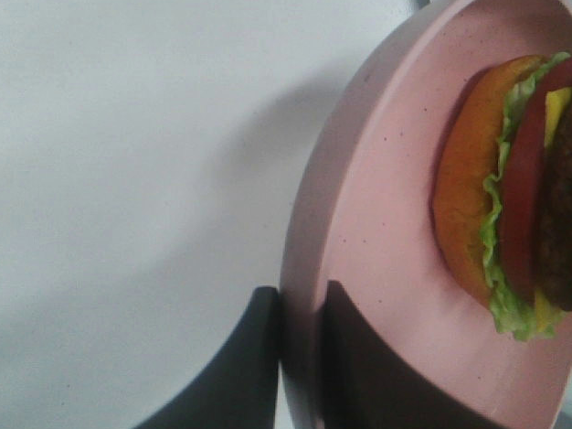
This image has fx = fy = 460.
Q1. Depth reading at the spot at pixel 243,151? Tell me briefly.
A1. Estimated at 9.5 inches.

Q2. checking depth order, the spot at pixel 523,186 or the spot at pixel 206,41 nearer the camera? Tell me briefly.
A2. It's the spot at pixel 523,186.

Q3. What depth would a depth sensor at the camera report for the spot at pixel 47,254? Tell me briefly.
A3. I'd say 7.6 inches.

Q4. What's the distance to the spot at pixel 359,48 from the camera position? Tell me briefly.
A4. About 11.0 inches.

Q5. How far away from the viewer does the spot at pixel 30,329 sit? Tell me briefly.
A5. Looks like 7.6 inches.

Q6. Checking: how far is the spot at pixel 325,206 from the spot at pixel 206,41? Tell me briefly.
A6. The distance is about 6.1 inches.

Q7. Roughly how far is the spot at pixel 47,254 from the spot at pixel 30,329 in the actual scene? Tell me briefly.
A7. Around 1.2 inches.

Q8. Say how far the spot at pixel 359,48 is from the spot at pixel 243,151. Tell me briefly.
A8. They're about 4.1 inches apart.

